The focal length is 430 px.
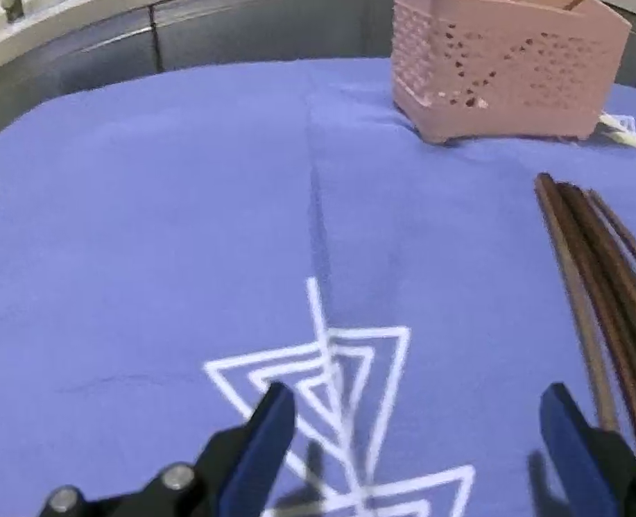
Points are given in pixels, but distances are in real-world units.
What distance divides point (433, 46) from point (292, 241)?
143 millimetres

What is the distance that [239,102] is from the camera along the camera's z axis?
0.337m

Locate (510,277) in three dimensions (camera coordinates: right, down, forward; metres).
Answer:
(0.090, 0.009, 0.187)

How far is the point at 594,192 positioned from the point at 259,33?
607 mm

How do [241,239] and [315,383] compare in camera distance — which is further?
[241,239]

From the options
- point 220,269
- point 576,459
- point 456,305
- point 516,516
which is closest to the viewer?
point 576,459

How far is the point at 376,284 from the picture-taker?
19.0cm

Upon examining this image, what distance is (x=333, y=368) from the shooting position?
16.0cm

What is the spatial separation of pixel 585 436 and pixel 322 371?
0.335ft

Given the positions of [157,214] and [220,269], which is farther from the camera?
[157,214]

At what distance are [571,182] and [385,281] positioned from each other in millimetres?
152

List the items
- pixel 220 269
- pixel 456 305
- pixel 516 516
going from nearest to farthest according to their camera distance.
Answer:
1. pixel 516 516
2. pixel 456 305
3. pixel 220 269

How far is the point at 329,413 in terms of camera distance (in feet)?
0.487

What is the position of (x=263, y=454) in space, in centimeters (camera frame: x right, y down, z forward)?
(-1.4, 4.5, 9.3)

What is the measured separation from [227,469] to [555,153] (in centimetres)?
27.9

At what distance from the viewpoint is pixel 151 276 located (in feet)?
0.667

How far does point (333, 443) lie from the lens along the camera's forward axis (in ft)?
0.461

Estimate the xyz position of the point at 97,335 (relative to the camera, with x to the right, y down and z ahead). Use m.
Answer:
(-0.106, 0.033, 0.181)

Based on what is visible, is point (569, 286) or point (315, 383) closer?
point (315, 383)

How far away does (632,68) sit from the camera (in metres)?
0.589

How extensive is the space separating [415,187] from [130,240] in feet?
0.538

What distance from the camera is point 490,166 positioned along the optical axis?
251 mm

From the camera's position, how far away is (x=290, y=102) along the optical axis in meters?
0.328
